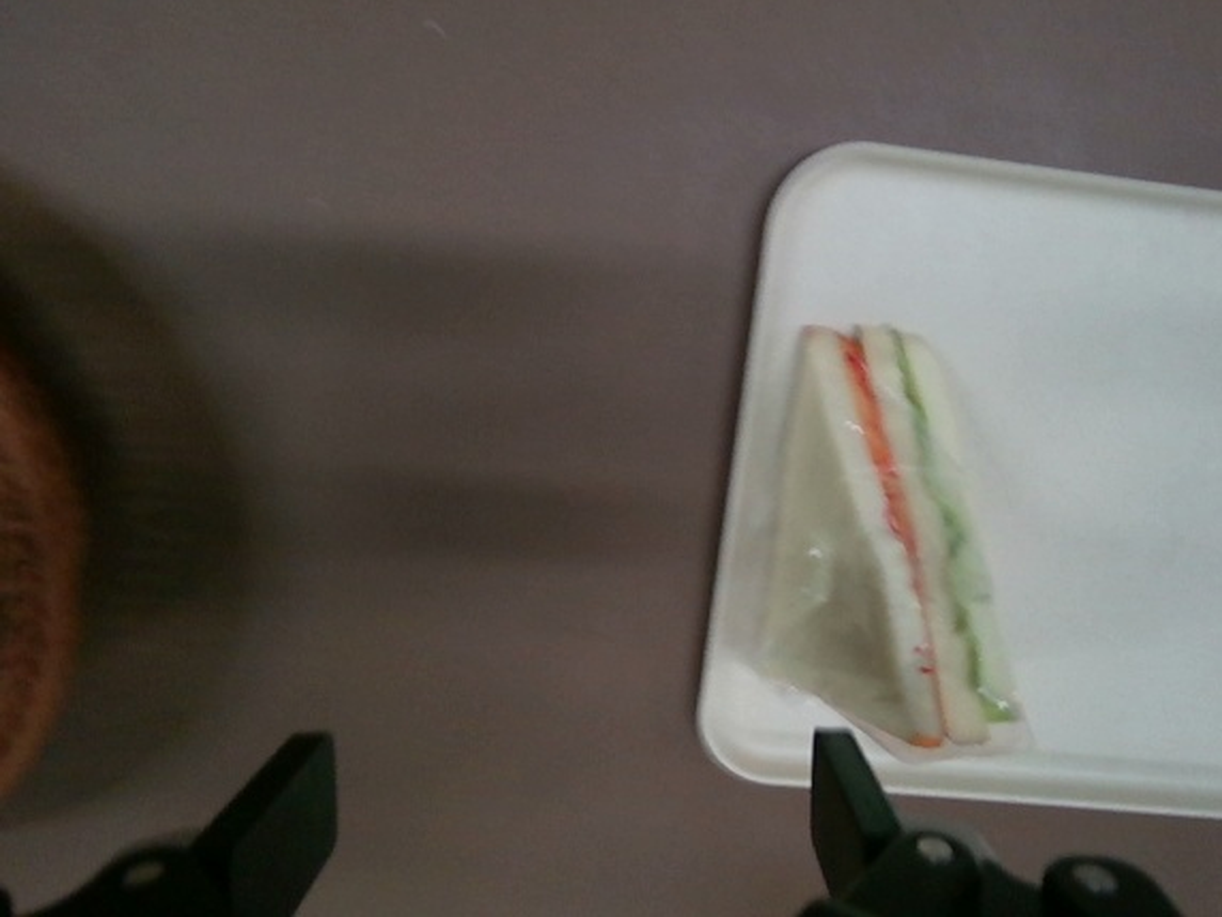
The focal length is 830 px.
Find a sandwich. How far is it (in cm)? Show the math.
Position in the image: (881, 618)
Endpoints: (812, 327), (902, 740)
Span in the image = sqrt((902 - 812)**2 + (740 - 327)**2) = 423 px
True span ~ 15.1 cm
Distance from the camera = focal length * true span / span in the image = 830 * 15.1 / 423 = 29.6 cm
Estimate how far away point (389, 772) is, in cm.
36.3
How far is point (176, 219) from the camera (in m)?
0.30
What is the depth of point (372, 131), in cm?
30.1
